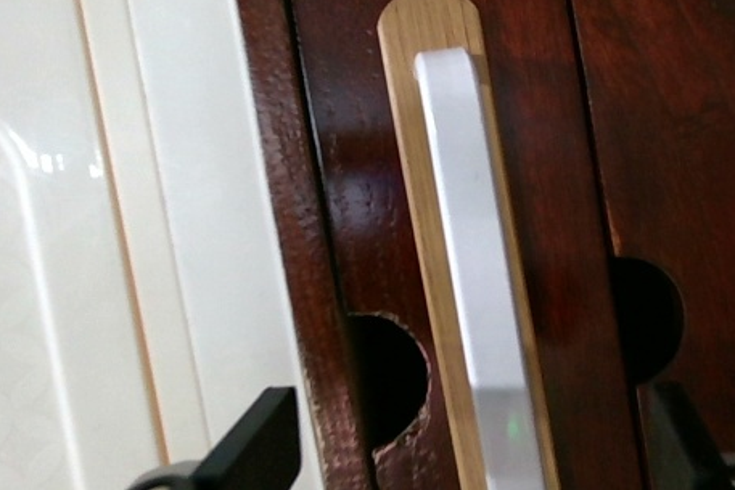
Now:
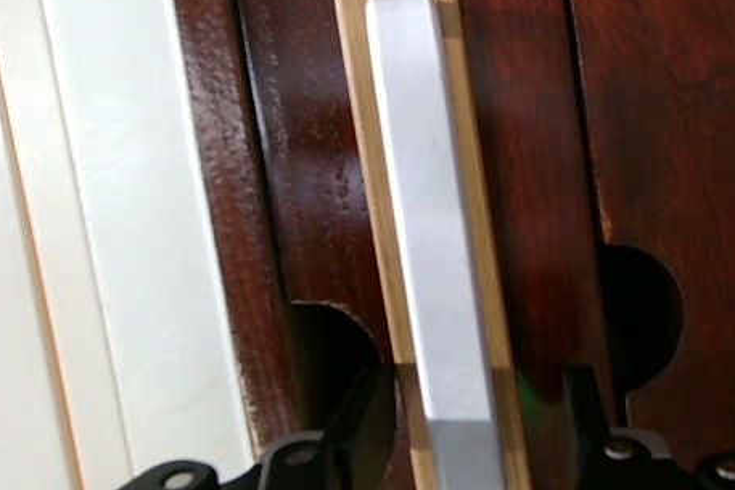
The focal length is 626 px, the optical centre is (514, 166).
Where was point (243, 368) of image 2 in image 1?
[308, 372]
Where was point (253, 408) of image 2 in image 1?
[317, 407]
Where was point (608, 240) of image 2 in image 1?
[618, 253]
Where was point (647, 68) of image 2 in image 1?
[646, 104]
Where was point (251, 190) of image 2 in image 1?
[314, 218]
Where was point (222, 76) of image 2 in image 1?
[288, 121]
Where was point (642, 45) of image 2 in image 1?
[642, 86]
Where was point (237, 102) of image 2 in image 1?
[300, 142]
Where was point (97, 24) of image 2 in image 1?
[183, 81]
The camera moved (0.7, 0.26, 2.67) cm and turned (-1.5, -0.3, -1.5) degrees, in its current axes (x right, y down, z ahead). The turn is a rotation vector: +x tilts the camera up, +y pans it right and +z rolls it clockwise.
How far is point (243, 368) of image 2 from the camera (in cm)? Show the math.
Match in image 1: (308, 372)
Lens distortion: small
Without the rotation = (308, 372) rotated by (1.5, 0.3, 1.5) degrees = (308, 348)
Disparity in x = 308 - 243 = 65 px
Pixels from centre = 308 - 514 = -206 px
Depth = (focal length * move right - pixels from centre * move ahead) / disparity = (626 * 0.7 - (-206) * 2.67) / 65 = (438.2 - (-550.02)) / 65 = 988.22 / 65 = 15.2 cm
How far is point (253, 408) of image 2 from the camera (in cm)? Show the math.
Match in image 1: (317, 407)
Lens distortion: small
Without the rotation = (317, 407) rotated by (1.5, 0.3, 1.5) degrees = (316, 383)
Disparity in x = 316 - 253 = 63 px
Pixels from centre = 316 - 514 = -198 px
Depth = (focal length * move right - pixels from centre * move ahead) / disparity = (626 * 0.7 - (-198) * 2.67) / 63 = (438.2 - (-528.66)) / 63 = 966.86 / 63 = 15.3 cm
